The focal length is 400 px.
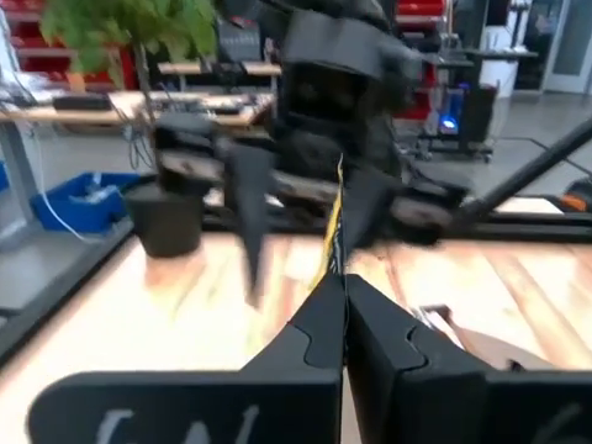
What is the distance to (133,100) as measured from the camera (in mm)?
2067

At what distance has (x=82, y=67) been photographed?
0.474m

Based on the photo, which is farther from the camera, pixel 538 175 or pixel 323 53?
pixel 538 175

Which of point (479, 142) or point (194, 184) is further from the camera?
point (479, 142)

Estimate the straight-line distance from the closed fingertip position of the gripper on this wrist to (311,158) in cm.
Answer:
13.0

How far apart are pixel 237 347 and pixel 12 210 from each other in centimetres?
296.8

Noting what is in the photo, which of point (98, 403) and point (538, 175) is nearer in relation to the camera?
point (98, 403)

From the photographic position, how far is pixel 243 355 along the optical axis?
391mm

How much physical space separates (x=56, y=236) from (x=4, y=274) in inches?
16.40

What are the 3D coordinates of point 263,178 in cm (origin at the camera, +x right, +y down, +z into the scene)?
(-1.7, -2.2, 20.6)

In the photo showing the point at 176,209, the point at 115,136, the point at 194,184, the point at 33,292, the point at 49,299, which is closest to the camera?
the point at 194,184

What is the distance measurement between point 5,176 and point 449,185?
136.94 inches

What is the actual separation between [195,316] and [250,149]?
29.1 cm

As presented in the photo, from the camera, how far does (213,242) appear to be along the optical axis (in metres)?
0.603

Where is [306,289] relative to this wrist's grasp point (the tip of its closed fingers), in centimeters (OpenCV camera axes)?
(0.0, 6.3, 38.3)

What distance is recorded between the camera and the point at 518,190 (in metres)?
0.563

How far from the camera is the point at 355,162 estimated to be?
0.739 feet

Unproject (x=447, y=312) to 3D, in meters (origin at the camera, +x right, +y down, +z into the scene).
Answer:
(0.136, 0.082, 0.354)

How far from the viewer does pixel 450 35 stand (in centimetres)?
350.0

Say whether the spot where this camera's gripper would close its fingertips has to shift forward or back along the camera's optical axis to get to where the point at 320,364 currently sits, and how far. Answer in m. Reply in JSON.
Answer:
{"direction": "back", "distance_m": 0.050}

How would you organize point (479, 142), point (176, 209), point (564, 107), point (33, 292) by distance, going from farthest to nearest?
point (564, 107) → point (479, 142) → point (33, 292) → point (176, 209)

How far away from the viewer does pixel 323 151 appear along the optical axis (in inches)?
8.82

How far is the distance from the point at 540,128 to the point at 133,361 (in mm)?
5060

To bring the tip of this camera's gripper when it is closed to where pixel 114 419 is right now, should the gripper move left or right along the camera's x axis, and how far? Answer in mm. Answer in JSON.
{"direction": "left", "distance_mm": 29}

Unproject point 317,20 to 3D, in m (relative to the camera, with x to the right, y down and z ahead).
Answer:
(0.011, -0.106, 0.209)

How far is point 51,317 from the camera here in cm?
44.5

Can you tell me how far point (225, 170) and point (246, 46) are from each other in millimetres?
3554
